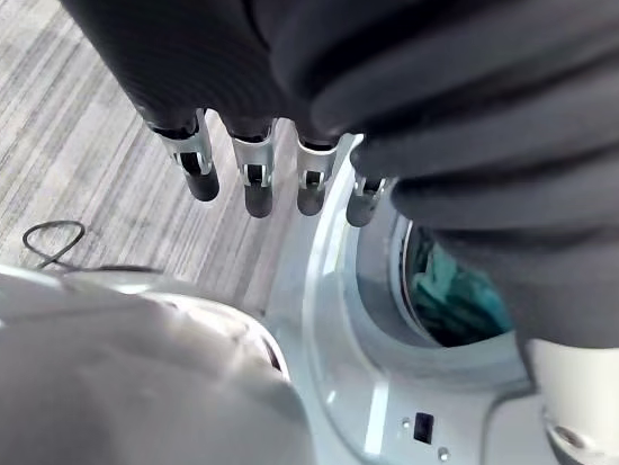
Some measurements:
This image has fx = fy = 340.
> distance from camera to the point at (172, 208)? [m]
Looks like 0.595 meters.
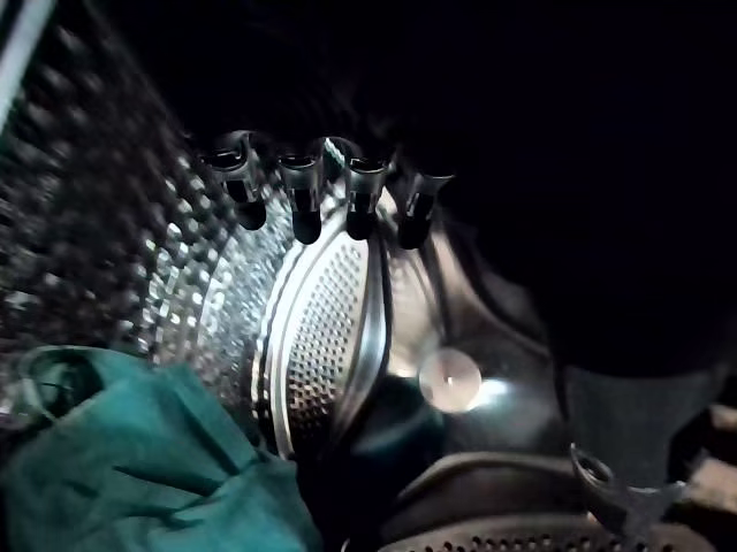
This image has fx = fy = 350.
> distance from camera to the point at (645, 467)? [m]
Looks like 0.101 meters.
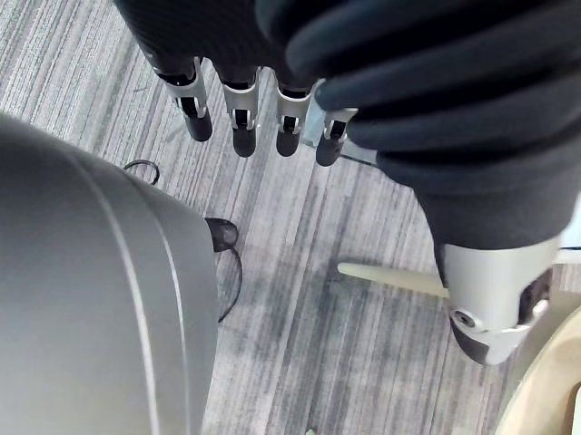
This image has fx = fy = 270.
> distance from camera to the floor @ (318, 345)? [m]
Looks like 0.551 meters.
